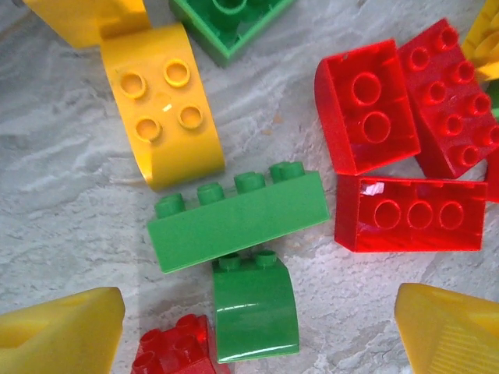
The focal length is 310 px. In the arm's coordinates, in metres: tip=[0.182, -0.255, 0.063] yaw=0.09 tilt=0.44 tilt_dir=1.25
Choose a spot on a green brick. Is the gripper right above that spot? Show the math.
Green brick: at (230, 19)
Spot straight below the gripper: (242, 269)
Offset right in the image: about -0.005 m
Offset up in the image: about 0.097 m
Image right, in the arm's axes = (cos(yaw), sin(yaw)) = (cos(0.09), sin(0.09)) = (0.996, 0.090)
Image up, in the arm's axes = (-sin(yaw), cos(yaw)) = (-0.090, 0.996)
Move = offset right * image right + offset up * image up = -0.005 * (0.996, 0.090) + 0.097 * (-0.090, 0.996) = (-0.014, 0.096) m
Goal = tip + move = (0.182, -0.255) + (-0.014, 0.096) = (0.168, -0.159) m
Length of the move = sqrt((-0.014)^2 + 0.096^2) = 0.097 m
Lined up (within 0.02 m)? 0.097 >= 0.02, so no
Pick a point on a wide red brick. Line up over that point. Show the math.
Wide red brick: at (452, 101)
Spot straight below the gripper: (242, 269)
Offset right in the image: about 0.092 m
Offset up in the image: about 0.070 m
Image right, in the arm's axes = (cos(yaw), sin(yaw)) = (cos(0.09), sin(0.09)) = (0.996, 0.090)
Image up, in the arm's axes = (-sin(yaw), cos(yaw)) = (-0.090, 0.996)
Move = offset right * image right + offset up * image up = 0.092 * (0.996, 0.090) + 0.070 * (-0.090, 0.996) = (0.085, 0.078) m
Goal = tip + move = (0.182, -0.255) + (0.085, 0.078) = (0.267, -0.177) m
Length of the move = sqrt(0.085^2 + 0.078^2) = 0.115 m
Lined up before the move (within 0.02 m)? 0.115 >= 0.02, so no
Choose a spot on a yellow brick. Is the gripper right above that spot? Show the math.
Yellow brick: at (86, 15)
Spot straight below the gripper: (242, 269)
Offset right in the image: about -0.054 m
Offset up in the image: about 0.091 m
Image right, in the arm's axes = (cos(yaw), sin(yaw)) = (cos(0.09), sin(0.09)) = (0.996, 0.090)
Image up, in the arm's axes = (-sin(yaw), cos(yaw)) = (-0.090, 0.996)
Move = offset right * image right + offset up * image up = -0.054 * (0.996, 0.090) + 0.091 * (-0.090, 0.996) = (-0.062, 0.086) m
Goal = tip + move = (0.182, -0.255) + (-0.062, 0.086) = (0.120, -0.169) m
Length of the move = sqrt((-0.062)^2 + 0.086^2) = 0.106 m
Lined up (within 0.02 m)? 0.106 >= 0.02, so no
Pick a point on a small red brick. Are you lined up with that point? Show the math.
Small red brick: at (171, 351)
Spot straight below the gripper: (242, 269)
Offset right in the image: about -0.028 m
Offset up in the image: about -0.031 m
Image right, in the arm's axes = (cos(yaw), sin(yaw)) = (cos(0.09), sin(0.09)) = (0.996, 0.090)
Image up, in the arm's axes = (-sin(yaw), cos(yaw)) = (-0.090, 0.996)
Move = offset right * image right + offset up * image up = -0.028 * (0.996, 0.090) + (-0.031) * (-0.090, 0.996) = (-0.025, -0.033) m
Goal = tip + move = (0.182, -0.255) + (-0.025, -0.033) = (0.157, -0.288) m
Length of the move = sqrt((-0.025)^2 + (-0.033)^2) = 0.041 m
Lined up (within 0.02 m)? 0.041 >= 0.02, so no
